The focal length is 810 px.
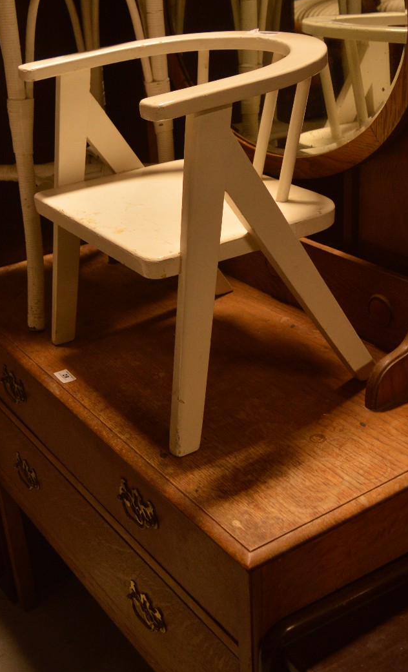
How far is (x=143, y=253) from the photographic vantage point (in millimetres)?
1053

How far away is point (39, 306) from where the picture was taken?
1.44 m

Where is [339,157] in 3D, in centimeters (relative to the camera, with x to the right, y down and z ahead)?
(21, -28, 127)

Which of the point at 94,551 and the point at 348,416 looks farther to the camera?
the point at 94,551

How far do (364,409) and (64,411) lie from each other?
1.57 ft

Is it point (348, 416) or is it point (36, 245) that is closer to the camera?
point (348, 416)

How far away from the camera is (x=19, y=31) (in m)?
1.45

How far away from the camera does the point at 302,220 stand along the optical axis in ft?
3.79

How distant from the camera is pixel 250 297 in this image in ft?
5.01

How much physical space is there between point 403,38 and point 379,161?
0.61 ft

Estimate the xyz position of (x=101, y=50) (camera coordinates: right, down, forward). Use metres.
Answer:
(-0.16, -0.44, 1.26)

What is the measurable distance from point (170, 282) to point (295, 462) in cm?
68

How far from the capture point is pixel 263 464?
107 centimetres

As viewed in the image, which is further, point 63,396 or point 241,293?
point 241,293

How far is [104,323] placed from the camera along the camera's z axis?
4.84ft

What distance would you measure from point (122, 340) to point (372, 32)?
2.10 ft

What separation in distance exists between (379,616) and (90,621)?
1.02m

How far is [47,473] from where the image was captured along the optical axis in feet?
4.90

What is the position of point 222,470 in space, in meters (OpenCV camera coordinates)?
(0.02, 0.18, 1.06)

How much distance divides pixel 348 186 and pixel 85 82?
0.45 m

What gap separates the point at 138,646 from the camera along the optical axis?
4.49 feet
